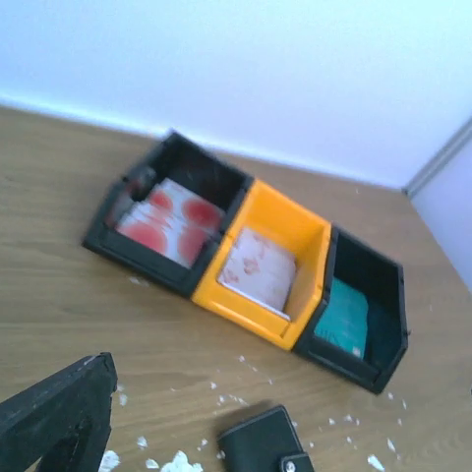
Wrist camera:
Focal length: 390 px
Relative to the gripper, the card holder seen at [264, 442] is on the left.
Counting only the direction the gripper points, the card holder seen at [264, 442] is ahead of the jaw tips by 160 mm.
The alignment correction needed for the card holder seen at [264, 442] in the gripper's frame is 24 mm left and 240 mm down.
